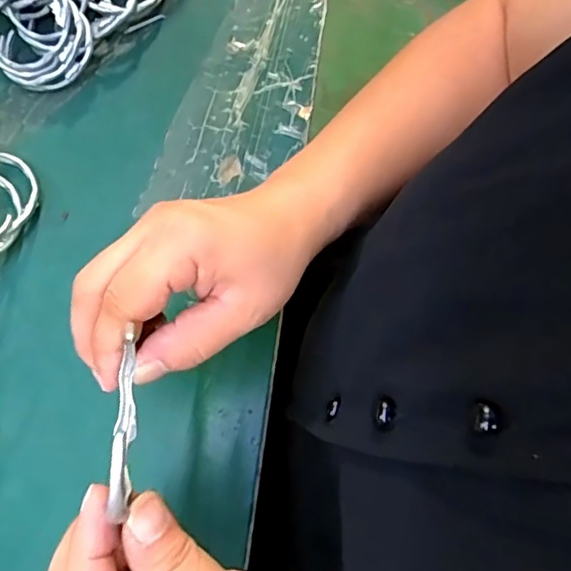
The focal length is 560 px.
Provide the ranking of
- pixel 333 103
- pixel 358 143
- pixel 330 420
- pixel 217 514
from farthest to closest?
pixel 333 103
pixel 217 514
pixel 358 143
pixel 330 420

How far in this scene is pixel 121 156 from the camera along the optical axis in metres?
0.37

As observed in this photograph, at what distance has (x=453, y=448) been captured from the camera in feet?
0.62

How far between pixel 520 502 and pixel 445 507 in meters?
0.03

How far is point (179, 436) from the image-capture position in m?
0.33

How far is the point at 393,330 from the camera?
227 millimetres

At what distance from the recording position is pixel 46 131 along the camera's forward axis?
0.37 m

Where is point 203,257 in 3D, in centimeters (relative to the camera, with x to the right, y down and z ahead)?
(-3.4, -1.3, 22.8)

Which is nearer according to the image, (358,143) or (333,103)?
(358,143)

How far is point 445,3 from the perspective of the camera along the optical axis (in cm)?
121.9

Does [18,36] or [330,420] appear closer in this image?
[330,420]

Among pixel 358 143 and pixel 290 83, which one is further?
pixel 290 83

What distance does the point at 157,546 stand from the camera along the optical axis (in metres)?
0.20

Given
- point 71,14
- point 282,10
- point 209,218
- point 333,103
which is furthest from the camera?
point 333,103

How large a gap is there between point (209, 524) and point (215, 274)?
0.505 feet

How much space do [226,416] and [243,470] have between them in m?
0.03

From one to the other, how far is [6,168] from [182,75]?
136 mm

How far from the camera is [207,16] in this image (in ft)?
1.28

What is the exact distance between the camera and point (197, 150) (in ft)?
1.22

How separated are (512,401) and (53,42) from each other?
1.200 ft

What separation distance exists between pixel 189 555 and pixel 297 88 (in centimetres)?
29.3

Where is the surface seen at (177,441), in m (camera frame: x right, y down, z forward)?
(-0.061, 0.084, 0.330)

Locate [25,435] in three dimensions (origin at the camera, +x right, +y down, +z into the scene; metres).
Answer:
(-0.149, 0.082, 0.331)
